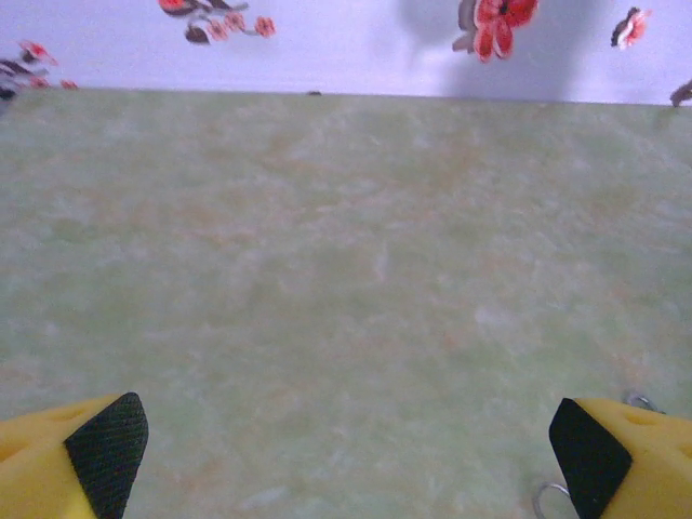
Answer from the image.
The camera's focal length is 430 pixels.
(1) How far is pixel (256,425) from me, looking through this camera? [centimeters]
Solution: Close to 29.5 cm.
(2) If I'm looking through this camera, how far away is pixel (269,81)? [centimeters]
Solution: I'd estimate 50.6 cm.
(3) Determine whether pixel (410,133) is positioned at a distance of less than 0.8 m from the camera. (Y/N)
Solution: Y
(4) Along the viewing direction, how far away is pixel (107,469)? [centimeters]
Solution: The camera is 8.0 cm from pixel (107,469).
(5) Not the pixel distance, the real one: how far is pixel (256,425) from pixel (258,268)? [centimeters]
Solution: Around 13.1 cm, point to point.
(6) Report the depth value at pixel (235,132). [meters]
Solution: The depth is 0.468 m.
